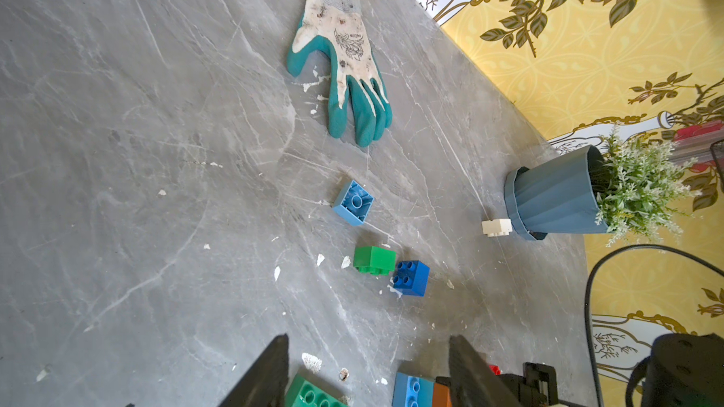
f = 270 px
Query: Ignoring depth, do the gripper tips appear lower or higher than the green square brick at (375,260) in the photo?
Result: In the photo, the gripper tips appear lower than the green square brick at (375,260).
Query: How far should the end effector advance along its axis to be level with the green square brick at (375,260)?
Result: Around 5.9 in forward.
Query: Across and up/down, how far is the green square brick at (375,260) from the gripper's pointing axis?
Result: Move 0.4 in to the right and 3.3 in down.
